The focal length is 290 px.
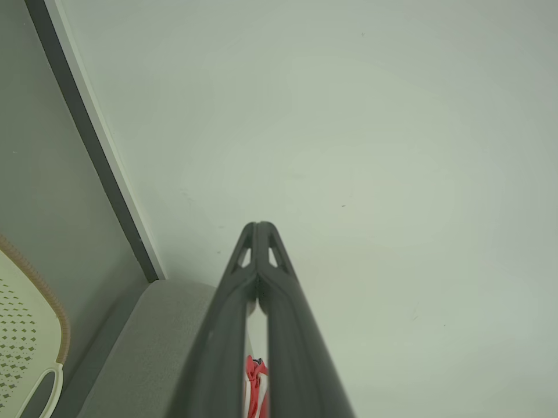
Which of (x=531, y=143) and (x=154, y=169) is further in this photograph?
(x=154, y=169)

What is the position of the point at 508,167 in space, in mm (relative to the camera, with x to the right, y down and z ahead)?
(418, -75, 530)

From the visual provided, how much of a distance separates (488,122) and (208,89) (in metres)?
0.493

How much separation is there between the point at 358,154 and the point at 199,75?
0.334 m

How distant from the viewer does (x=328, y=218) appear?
24.03 inches

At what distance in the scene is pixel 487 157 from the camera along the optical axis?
522 millimetres

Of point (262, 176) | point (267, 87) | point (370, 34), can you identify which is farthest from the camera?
point (262, 176)

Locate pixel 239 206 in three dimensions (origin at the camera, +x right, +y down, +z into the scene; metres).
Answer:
(-0.088, -0.005, 0.636)

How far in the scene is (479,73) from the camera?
452mm

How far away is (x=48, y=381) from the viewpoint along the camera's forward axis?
1.101 feet

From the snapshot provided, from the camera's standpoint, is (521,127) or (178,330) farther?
(178,330)

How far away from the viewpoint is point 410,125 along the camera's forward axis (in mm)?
501

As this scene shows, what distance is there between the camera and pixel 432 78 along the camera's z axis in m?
0.460

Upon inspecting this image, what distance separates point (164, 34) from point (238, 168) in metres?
0.275

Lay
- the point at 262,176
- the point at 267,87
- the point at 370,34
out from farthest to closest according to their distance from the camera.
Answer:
the point at 262,176 → the point at 267,87 → the point at 370,34

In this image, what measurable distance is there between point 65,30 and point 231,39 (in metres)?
0.308

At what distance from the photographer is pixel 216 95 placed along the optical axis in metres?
0.537

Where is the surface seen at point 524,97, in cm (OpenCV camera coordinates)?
(39.3, -17.9, 46.7)

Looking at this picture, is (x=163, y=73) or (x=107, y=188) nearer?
(x=163, y=73)

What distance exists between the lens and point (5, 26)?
0.411 m

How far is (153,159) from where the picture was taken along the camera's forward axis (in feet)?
1.993

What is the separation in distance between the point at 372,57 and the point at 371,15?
0.056 metres

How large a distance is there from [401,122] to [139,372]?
66.8cm
